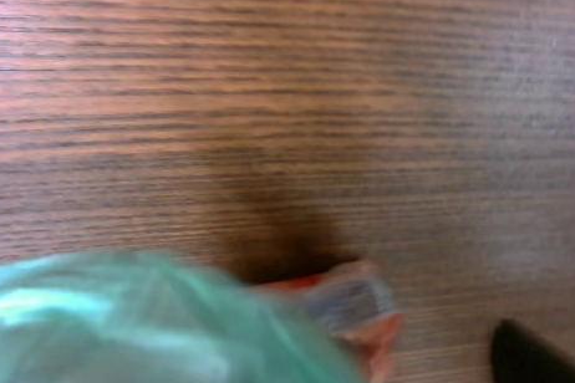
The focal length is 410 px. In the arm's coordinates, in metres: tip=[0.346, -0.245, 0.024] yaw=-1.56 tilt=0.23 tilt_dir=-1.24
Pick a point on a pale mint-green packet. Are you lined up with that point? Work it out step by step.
Pale mint-green packet: at (95, 336)
Going straight down, the gripper lands at: (302, 266)
Error right in the image ≈ -0.061 m
Error up in the image ≈ -0.012 m
Image right, in the arm's axes = (cos(yaw), sin(yaw)) = (cos(-1.56), sin(-1.56)) = (0.011, -1.000)
Image up, in the arm's axes = (-sin(yaw), cos(yaw)) = (1.000, 0.011)
Move = error right × image right + error up × image up = -0.061 × (0.011, -1.000) + (-0.012) × (1.000, 0.011) = (-0.013, 0.061) m
New position = tip + move = (0.346, -0.245) + (-0.013, 0.061) = (0.333, -0.184) m
Length of the move = √((-0.013)² + 0.061²) = 0.062 m
Lined up (within 0.02 m)? 0.062 ≥ 0.02, so no
